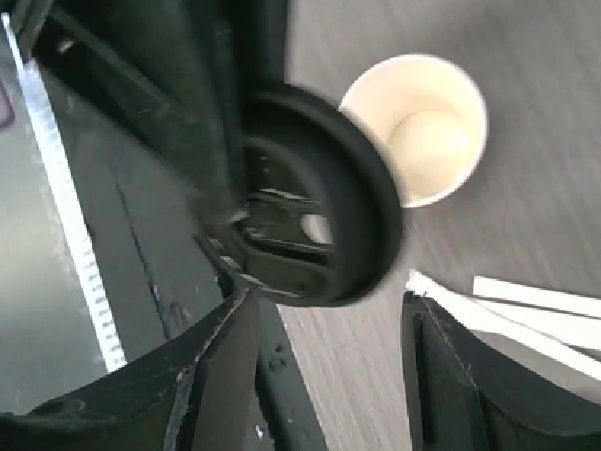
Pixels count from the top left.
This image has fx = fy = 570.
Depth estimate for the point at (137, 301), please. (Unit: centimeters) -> roughly 49.3 cm
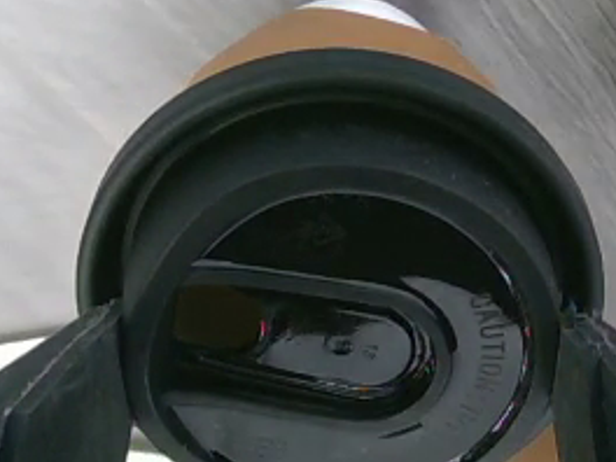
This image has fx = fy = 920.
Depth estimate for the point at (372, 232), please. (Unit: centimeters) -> roughly 13.3 cm
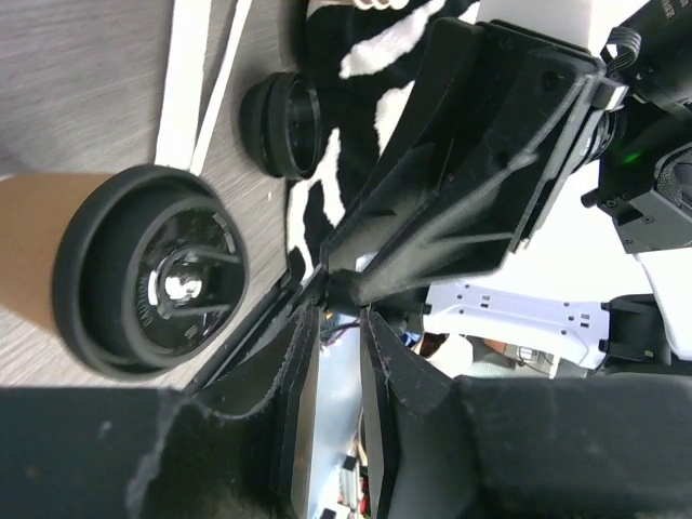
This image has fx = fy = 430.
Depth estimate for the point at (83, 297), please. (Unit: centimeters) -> roughly 14.4 cm
